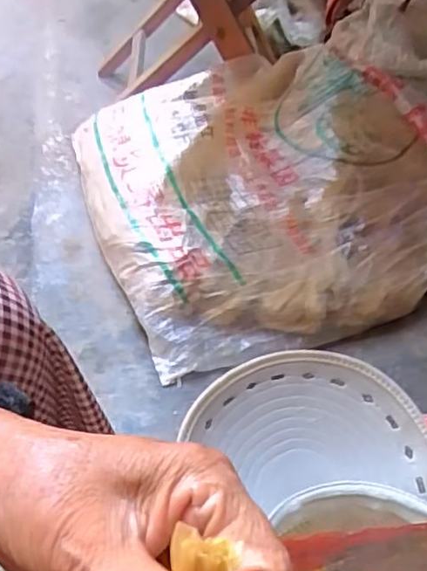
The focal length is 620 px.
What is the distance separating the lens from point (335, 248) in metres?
0.953

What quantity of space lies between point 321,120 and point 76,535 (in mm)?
924

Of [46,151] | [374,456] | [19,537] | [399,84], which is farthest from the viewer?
[46,151]

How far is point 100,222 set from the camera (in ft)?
3.078

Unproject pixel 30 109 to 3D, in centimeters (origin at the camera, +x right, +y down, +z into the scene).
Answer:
(-36.2, -33.5, 125.0)

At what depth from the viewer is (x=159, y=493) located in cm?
18.2

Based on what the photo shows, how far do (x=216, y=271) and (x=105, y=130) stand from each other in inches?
12.51

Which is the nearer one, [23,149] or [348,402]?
[348,402]

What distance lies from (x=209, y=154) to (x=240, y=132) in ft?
0.265

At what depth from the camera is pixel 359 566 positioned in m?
0.279

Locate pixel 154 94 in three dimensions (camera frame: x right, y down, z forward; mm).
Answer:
(-97, -294, 1038)

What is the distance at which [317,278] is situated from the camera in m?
0.908

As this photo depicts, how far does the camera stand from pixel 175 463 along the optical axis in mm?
187

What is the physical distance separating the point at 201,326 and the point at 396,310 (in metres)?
0.300

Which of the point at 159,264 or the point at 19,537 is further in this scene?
the point at 159,264

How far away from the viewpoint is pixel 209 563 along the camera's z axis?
151 mm

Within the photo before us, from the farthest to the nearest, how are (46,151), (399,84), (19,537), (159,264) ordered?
(46,151) → (399,84) → (159,264) → (19,537)

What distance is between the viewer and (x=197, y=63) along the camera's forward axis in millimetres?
1147

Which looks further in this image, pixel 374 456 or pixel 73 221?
pixel 73 221

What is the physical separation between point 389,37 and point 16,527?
1.028 meters

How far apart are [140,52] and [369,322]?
75.0cm

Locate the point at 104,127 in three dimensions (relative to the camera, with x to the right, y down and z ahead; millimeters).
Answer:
(-178, -244, 1026)

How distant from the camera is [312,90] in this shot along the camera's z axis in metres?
1.057
